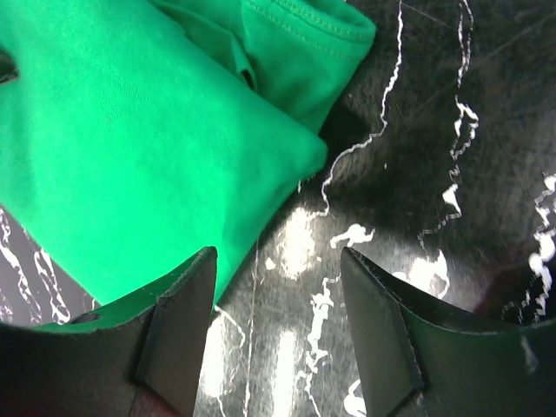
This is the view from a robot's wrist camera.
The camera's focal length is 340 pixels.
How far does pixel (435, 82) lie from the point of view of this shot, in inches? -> The camera is 5.4 inches from pixel (435, 82).
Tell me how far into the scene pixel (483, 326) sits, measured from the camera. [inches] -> 2.6 inches or so.
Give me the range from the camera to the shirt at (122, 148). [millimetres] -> Its depth is about 179 millimetres.
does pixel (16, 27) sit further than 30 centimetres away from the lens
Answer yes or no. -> No.
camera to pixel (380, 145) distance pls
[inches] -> It's 6.0 inches away.
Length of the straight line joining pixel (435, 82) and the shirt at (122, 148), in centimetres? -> I'd say 15.4 centimetres.
